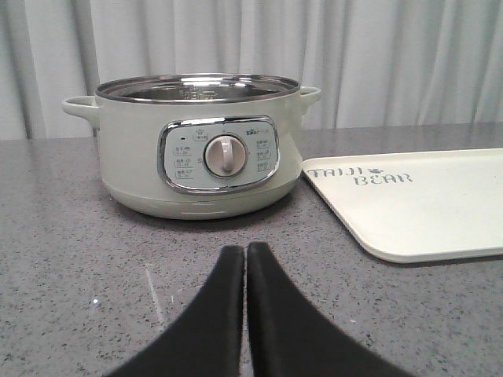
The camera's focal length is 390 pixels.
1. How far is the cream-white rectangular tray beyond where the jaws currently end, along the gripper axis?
295 mm
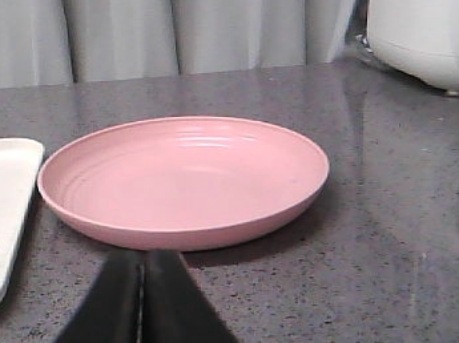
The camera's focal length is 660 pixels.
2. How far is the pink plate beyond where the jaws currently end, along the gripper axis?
334 mm
